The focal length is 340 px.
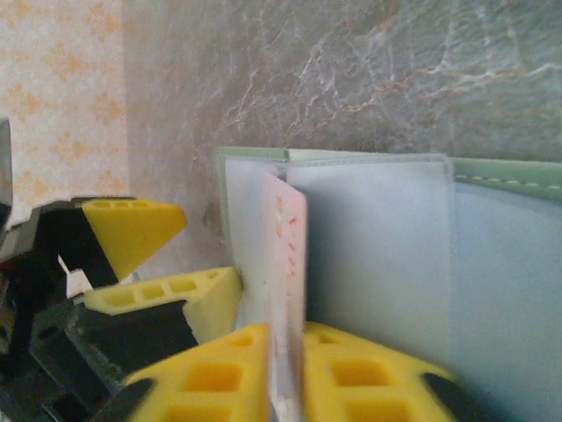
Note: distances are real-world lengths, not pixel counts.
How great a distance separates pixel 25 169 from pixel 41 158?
3.1 centimetres

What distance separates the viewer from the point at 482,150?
0.208 ft

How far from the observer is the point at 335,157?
99mm

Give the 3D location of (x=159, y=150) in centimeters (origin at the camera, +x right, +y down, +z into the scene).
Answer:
(-12.7, -5.8, 34.7)

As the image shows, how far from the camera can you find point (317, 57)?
0.347 ft

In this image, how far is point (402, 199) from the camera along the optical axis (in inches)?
3.00

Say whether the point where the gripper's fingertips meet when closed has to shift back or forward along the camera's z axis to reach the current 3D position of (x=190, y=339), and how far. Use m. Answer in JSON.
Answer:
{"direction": "forward", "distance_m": 0.035}

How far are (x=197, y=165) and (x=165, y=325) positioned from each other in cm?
13.1

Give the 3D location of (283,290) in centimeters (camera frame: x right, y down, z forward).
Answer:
(0.0, 2.3, 9.7)

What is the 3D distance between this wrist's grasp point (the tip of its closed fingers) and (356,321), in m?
0.02

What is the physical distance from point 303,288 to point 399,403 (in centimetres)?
3.4

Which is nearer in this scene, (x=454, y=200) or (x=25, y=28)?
(x=454, y=200)

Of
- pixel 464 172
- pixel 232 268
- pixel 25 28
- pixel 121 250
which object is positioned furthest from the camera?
pixel 25 28

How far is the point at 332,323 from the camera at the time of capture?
0.10 metres

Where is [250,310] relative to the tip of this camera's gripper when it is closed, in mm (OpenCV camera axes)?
(-15, 11, 60)

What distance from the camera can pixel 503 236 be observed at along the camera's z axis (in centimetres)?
6.1

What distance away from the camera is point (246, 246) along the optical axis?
0.491ft

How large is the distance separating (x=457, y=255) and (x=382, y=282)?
2.0cm

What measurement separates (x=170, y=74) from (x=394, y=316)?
0.27 meters

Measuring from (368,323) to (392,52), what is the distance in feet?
0.22

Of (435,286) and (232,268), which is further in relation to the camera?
(232,268)

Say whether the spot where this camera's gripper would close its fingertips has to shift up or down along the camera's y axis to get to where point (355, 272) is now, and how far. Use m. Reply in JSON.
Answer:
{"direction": "up", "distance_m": 0.018}

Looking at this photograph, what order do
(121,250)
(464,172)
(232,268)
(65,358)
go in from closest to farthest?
(464,172)
(65,358)
(232,268)
(121,250)

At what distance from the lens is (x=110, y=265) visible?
0.733 feet

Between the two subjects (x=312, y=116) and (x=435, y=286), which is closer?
(x=435, y=286)

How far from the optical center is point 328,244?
3.76 inches

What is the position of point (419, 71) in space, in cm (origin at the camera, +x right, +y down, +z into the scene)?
(2.9, -3.0, 7.4)
